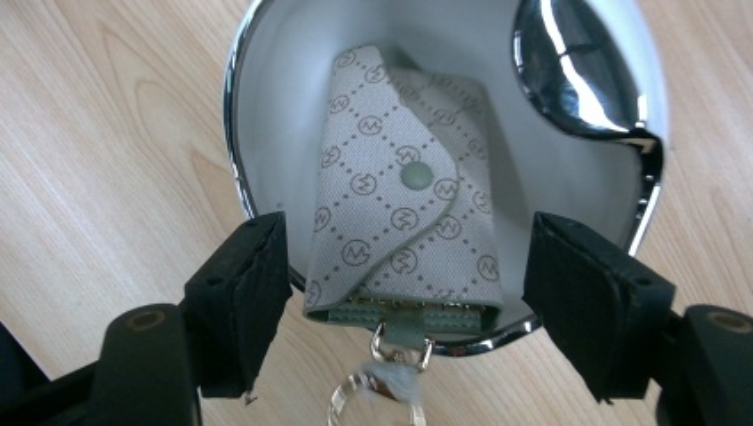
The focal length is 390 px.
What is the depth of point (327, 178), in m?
0.11
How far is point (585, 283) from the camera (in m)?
0.07
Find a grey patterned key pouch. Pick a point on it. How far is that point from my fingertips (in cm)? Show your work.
Where the fingertips would meet: at (406, 235), depth ≈ 11.2 cm
Grey patterned key pouch: at (404, 267), depth ≈ 11.3 cm
Ahead = object depth - fingertip depth = 11.3 - 11.2 = 0.1 cm
Right of the fingertips ≈ -0.1 cm
Down from the fingertips ≈ 0.9 cm
Total distance = √(ahead² + right² + down²) = √(0.1² + (-0.1)² + 0.9²) = 0.9 cm
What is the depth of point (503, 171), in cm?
15.1
